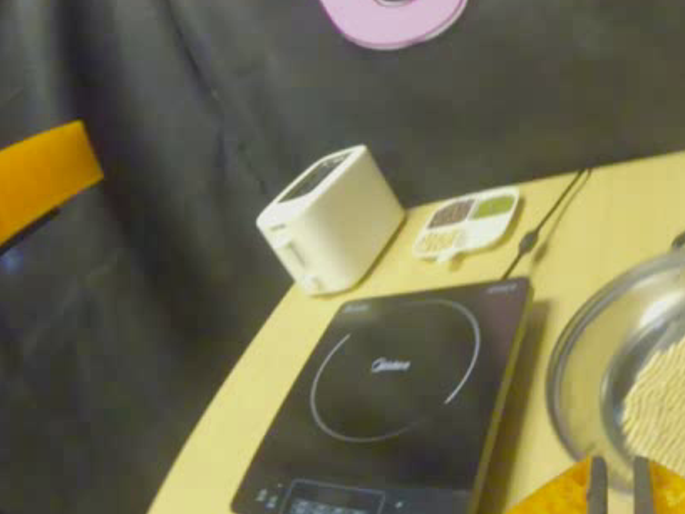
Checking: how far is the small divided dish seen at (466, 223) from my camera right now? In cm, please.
About 81.2 cm
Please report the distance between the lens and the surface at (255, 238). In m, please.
About 1.167 m
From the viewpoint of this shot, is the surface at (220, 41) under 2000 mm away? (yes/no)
Yes
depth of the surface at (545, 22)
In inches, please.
About 24.5 in
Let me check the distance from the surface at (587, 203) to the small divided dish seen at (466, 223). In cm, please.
About 19.3 cm
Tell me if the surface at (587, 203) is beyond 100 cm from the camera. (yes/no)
No
